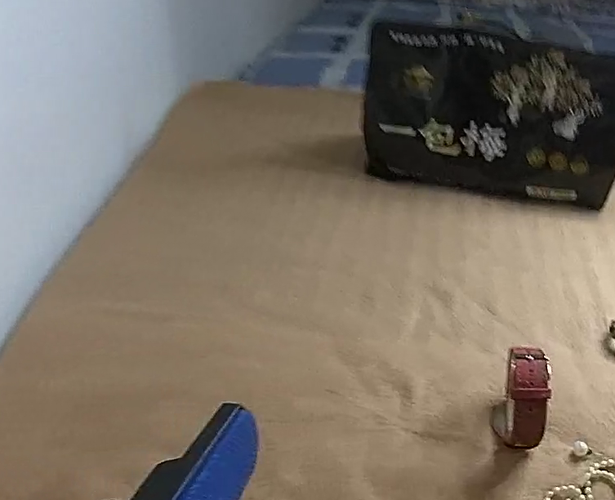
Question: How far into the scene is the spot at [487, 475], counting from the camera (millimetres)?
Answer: Roughly 247 mm from the viewpoint.

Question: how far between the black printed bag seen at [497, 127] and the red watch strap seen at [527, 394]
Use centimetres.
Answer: 26.2 cm or so.

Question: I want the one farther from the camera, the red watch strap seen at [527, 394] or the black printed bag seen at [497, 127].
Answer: Looks like the black printed bag.

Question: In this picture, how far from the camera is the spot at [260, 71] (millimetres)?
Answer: Close to 762 mm.

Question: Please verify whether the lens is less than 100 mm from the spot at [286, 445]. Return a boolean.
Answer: false

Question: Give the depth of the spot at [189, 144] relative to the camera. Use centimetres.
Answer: Around 54.5 cm.

